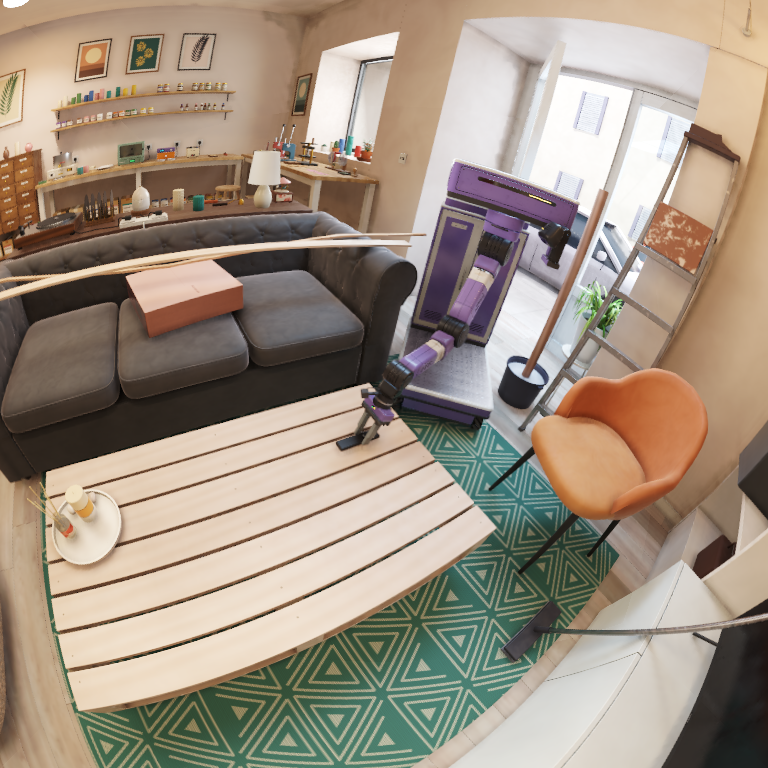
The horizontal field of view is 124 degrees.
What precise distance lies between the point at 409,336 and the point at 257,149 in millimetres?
3843

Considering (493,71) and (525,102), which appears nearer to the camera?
(493,71)

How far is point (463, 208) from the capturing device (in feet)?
5.437

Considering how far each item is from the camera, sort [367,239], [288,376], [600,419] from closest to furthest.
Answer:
[600,419], [288,376], [367,239]

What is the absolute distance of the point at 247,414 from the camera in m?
1.579

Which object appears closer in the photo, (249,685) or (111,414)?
(249,685)

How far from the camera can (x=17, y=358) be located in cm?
91.1

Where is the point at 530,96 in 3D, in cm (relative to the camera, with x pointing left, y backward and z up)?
(-120.4, -205.2, 236.3)

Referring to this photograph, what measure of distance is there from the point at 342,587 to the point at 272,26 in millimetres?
5520

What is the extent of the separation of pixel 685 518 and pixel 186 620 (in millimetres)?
2228

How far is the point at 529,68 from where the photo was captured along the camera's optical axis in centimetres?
192.9

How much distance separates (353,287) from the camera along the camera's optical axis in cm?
162.5

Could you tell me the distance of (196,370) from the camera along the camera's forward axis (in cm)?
116.4

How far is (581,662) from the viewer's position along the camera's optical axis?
0.760m

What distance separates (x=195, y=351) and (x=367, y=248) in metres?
0.888

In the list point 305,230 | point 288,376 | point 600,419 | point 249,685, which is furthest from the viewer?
point 305,230

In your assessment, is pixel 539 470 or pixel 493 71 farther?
pixel 493 71

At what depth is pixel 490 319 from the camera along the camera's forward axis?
1.991m

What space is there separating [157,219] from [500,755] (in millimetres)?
2593

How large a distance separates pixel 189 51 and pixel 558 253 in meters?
4.709

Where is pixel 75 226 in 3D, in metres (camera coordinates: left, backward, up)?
(1.687, -1.271, 0.861)

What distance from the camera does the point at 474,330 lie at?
2.054 m

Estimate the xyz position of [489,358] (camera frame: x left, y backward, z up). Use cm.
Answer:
(-74.5, -242.0, 18.0)
